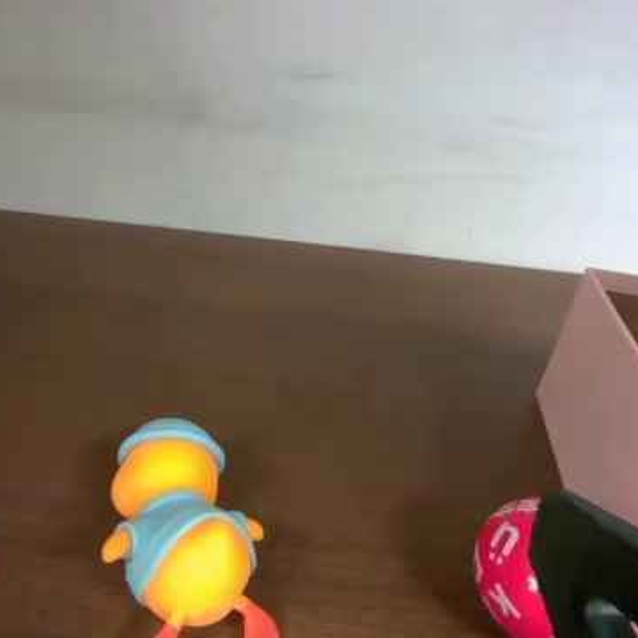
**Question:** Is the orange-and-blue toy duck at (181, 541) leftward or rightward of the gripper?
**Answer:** Hmm, left.

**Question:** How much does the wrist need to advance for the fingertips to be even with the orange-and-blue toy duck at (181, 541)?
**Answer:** Around 0.106 metres forward.

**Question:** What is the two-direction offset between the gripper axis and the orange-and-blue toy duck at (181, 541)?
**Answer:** You'd move 0.035 metres left and 0.118 metres down.

